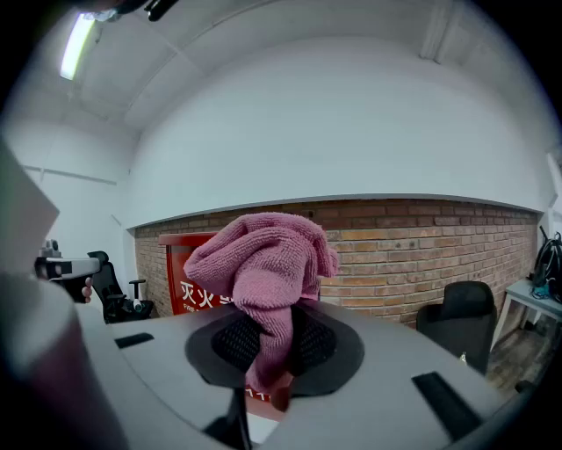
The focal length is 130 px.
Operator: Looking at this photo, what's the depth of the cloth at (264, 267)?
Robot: The depth is 2.8 inches.
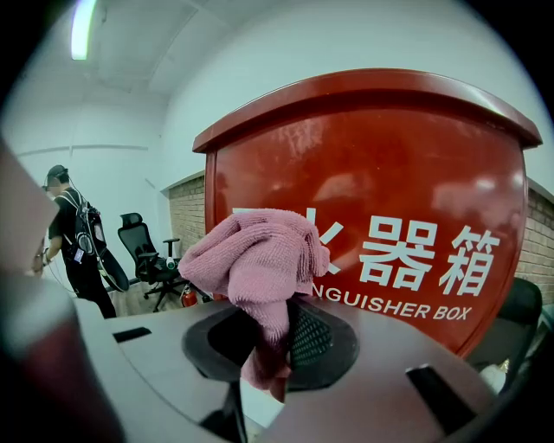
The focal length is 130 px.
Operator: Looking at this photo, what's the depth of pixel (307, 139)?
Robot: The depth is 3.0 inches.
